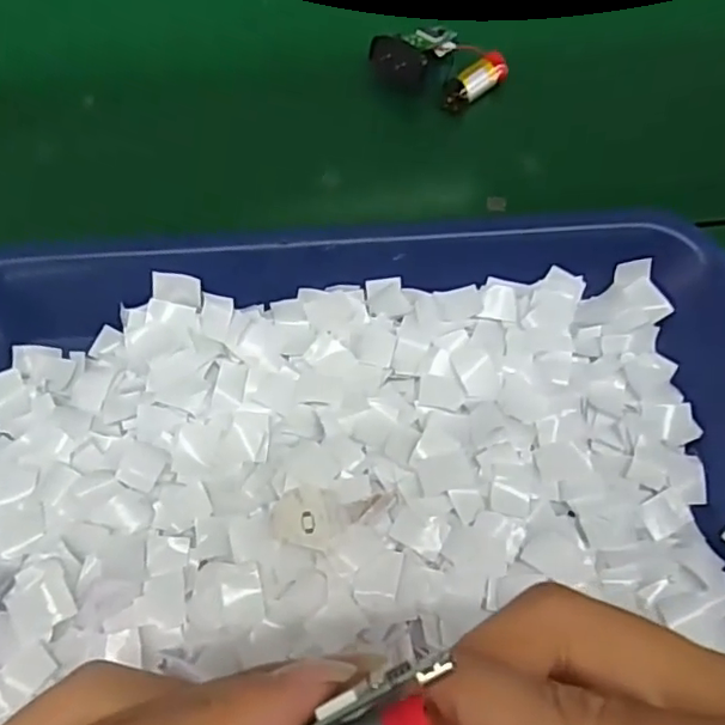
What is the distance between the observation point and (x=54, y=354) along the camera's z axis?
293mm

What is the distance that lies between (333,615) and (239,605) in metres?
0.034

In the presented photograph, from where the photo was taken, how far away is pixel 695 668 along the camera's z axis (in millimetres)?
139

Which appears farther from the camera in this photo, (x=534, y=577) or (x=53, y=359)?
(x=53, y=359)

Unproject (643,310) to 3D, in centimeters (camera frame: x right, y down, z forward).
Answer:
(12.3, -2.3, 29.4)

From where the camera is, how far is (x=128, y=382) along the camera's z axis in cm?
27.7

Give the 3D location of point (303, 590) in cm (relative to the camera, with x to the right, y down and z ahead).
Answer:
(-2.2, 8.3, 24.4)

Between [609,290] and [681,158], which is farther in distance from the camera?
[681,158]

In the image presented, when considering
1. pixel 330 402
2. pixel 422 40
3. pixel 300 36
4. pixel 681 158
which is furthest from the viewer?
pixel 681 158

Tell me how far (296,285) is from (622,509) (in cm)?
16.1

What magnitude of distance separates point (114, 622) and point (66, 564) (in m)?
0.027

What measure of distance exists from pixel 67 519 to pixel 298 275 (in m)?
0.132

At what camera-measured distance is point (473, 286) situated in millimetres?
296

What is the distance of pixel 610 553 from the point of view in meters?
0.253

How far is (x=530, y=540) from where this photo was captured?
0.844 feet

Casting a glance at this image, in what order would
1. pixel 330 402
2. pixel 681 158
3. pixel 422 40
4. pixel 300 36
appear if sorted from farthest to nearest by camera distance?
pixel 681 158 → pixel 300 36 → pixel 422 40 → pixel 330 402

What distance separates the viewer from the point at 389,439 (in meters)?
0.268

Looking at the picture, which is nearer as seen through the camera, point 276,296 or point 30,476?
point 30,476

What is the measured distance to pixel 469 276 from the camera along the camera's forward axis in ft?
0.966

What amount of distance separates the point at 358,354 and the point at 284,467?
0.188 ft

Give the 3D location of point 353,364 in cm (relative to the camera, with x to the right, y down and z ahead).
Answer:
(-0.4, 0.1, 28.3)

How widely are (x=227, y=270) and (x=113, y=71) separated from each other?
219 mm

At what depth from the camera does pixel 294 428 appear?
0.273m
